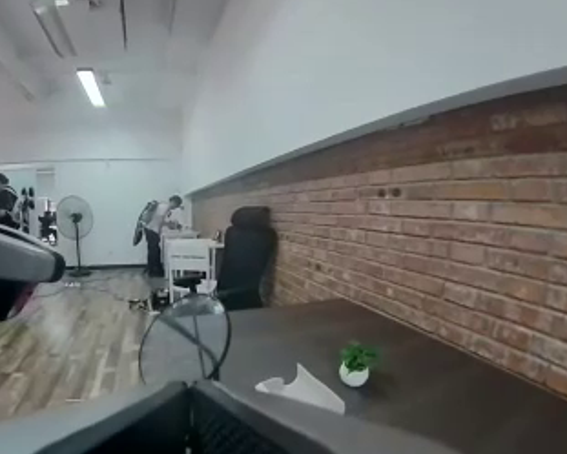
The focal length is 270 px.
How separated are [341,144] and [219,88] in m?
1.84

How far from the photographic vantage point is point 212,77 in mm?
2791

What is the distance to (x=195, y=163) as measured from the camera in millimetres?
3678

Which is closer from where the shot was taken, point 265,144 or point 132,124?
point 265,144

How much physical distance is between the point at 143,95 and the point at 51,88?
1901 mm

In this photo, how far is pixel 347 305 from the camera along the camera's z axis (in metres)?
1.14

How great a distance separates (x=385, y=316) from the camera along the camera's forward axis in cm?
103.6

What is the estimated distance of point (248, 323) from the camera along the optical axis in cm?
88.5

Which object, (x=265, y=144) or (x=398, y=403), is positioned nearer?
(x=398, y=403)

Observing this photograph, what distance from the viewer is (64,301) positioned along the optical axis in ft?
8.56

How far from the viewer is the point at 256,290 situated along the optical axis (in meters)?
1.80

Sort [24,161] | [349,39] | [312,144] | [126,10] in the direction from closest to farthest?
1. [349,39]
2. [312,144]
3. [126,10]
4. [24,161]

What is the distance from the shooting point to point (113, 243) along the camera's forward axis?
4295mm

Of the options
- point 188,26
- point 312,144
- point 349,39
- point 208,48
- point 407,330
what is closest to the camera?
point 407,330

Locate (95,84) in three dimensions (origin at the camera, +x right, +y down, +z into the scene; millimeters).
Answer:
(-2383, -2028, 2918)

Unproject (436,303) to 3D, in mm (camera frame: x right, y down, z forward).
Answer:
(497, 230, 868)

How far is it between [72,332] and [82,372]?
0.77 metres

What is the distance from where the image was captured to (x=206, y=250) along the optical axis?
87.52 inches

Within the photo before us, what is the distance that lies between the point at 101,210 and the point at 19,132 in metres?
2.34

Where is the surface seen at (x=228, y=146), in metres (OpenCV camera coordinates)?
(-0.451, -0.707, 2.344)

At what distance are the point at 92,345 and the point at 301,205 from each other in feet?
6.54

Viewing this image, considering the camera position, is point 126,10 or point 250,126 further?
point 126,10

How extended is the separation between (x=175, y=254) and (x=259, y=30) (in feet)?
5.97
